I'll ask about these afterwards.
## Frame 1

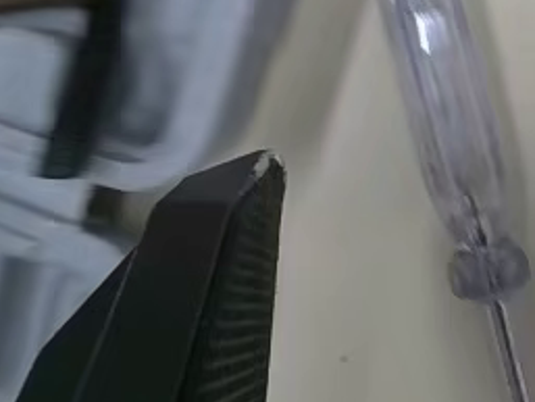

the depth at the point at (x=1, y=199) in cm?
14.1

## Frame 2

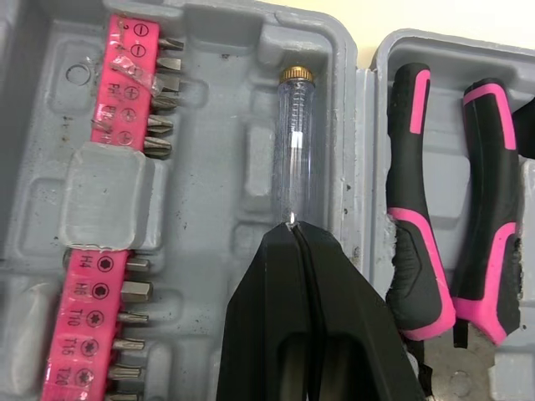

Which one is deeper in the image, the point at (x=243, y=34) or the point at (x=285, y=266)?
point at (x=243, y=34)

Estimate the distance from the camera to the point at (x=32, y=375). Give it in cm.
8.8

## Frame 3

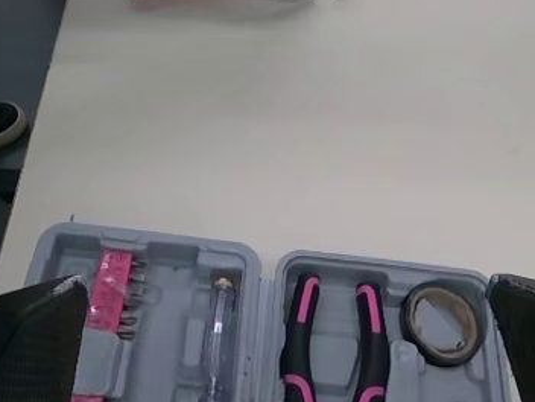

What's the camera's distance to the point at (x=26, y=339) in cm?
7.2

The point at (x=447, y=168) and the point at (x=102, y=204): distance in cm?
21.7

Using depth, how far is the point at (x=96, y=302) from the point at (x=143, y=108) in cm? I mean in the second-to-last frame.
6.0

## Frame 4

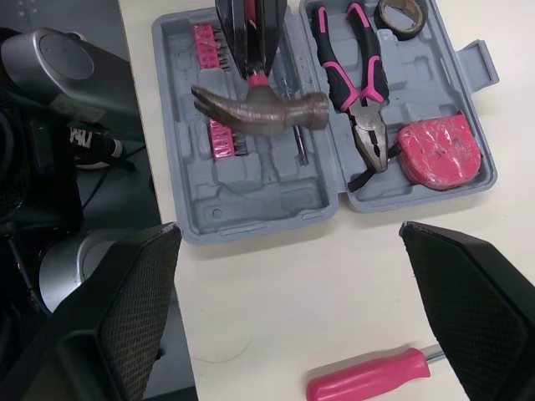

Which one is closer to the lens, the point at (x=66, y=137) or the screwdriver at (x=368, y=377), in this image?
screwdriver at (x=368, y=377)

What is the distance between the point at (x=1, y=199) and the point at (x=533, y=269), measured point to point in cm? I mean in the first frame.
8.7

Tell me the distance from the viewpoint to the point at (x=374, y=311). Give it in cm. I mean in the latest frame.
24.5

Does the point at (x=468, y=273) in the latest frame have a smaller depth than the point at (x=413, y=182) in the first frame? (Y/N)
Y

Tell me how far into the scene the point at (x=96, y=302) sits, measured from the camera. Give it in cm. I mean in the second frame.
9.2

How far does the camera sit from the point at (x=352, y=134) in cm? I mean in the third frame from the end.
10.9

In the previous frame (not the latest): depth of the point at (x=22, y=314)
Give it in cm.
7.4

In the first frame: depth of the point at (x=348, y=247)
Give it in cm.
14.0

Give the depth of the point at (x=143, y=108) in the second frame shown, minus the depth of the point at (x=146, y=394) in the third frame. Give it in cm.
-18.0

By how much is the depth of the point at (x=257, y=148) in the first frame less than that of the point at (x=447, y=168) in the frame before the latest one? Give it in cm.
24.2

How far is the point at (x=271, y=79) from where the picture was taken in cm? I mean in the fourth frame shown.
27.2

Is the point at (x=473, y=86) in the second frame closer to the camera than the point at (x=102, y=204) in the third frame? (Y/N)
Y

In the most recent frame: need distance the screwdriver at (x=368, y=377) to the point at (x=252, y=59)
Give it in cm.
21.8

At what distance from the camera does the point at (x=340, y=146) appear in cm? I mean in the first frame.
13.9

